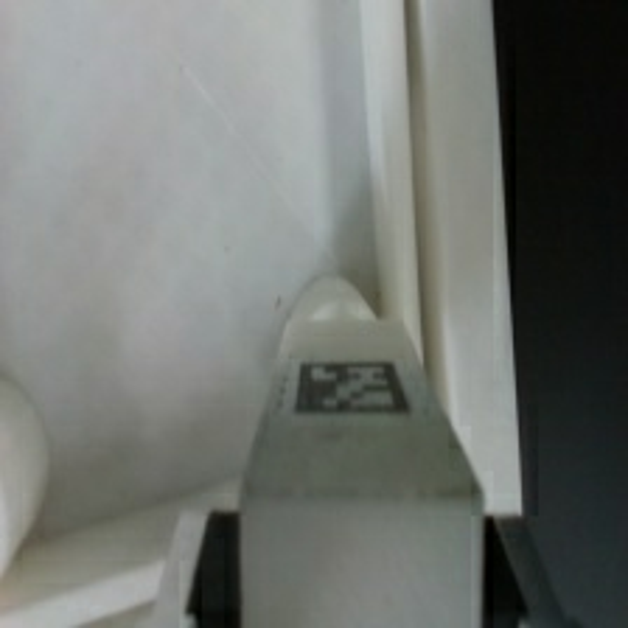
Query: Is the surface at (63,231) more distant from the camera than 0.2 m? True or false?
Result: false
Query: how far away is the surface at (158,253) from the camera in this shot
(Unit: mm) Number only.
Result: 148
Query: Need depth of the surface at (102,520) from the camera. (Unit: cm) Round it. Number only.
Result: 16
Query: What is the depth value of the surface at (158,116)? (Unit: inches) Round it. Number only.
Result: 6
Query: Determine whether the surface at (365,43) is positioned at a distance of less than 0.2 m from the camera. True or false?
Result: true
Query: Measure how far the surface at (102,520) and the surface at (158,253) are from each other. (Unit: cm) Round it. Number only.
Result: 6
